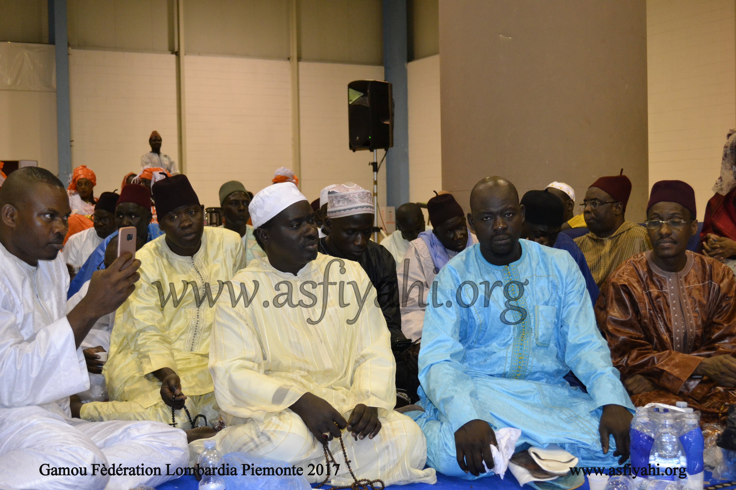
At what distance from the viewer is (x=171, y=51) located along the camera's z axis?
12734 mm

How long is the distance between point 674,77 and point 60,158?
1001 cm

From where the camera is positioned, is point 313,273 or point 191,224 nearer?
point 313,273

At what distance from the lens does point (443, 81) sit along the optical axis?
575 cm

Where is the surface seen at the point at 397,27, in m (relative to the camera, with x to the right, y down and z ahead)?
(0.59, -4.40, 13.75)

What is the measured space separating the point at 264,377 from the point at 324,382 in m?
0.32

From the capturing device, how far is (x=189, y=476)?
2781 mm

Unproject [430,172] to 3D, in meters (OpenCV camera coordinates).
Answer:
(1.24, -1.44, 13.58)

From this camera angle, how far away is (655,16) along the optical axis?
30.9 ft

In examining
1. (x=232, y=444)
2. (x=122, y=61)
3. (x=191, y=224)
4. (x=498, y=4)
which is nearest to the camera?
(x=232, y=444)

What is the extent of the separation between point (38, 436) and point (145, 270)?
1381 millimetres

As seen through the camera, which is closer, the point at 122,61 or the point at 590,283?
the point at 590,283

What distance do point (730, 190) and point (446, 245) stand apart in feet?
5.98

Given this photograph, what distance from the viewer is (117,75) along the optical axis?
40.6 feet

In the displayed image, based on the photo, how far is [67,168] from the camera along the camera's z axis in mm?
12062

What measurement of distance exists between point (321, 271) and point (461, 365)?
0.74 m

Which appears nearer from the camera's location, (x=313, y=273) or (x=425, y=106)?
(x=313, y=273)

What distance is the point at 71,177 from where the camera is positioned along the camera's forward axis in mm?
12102

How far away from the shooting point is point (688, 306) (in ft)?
10.4

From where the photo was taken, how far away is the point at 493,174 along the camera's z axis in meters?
5.41

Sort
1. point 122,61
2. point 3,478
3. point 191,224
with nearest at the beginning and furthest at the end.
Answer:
1. point 3,478
2. point 191,224
3. point 122,61

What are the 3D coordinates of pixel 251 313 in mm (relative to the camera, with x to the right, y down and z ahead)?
(-488, 287, 2852)

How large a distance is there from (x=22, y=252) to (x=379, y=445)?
5.05 ft
